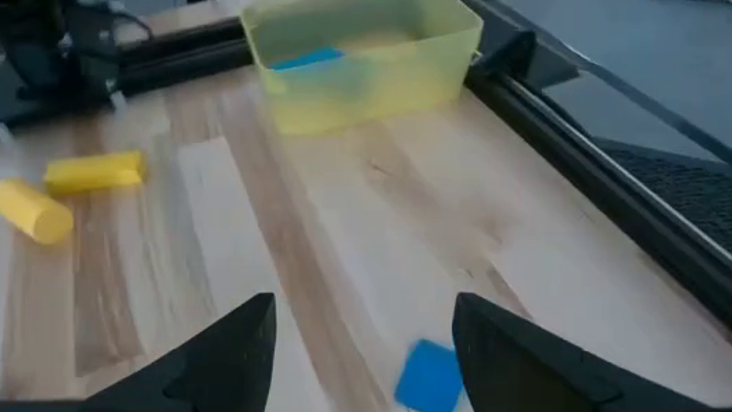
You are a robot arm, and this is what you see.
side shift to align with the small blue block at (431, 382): 4.5 cm right
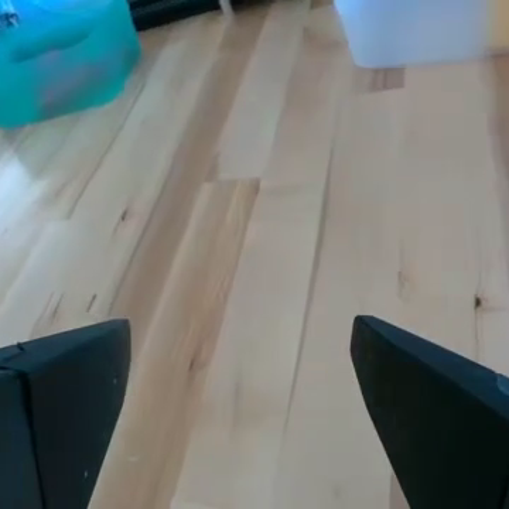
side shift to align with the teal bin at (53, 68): 15.8 cm left
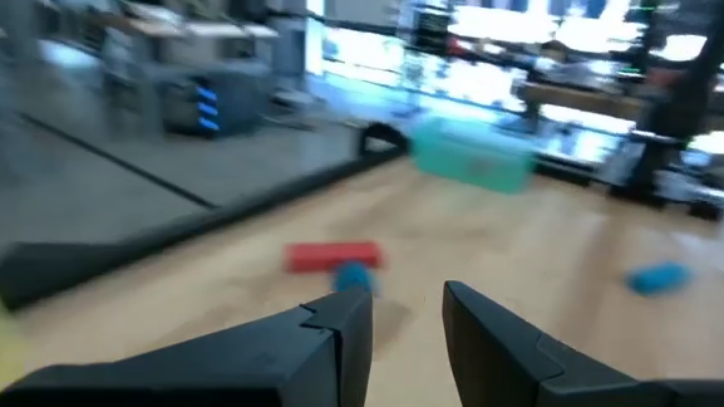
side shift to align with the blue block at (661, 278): 28.2 cm right
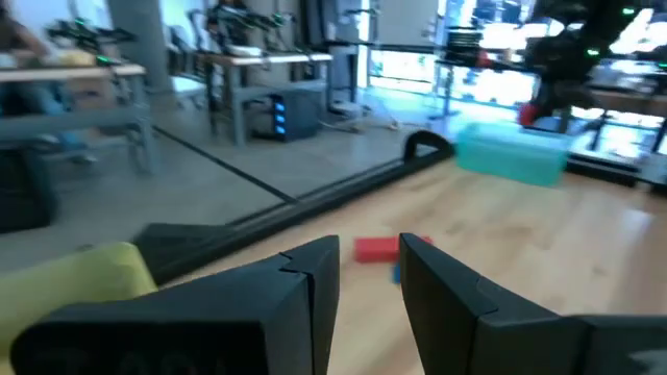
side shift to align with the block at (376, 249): 3.4 cm right
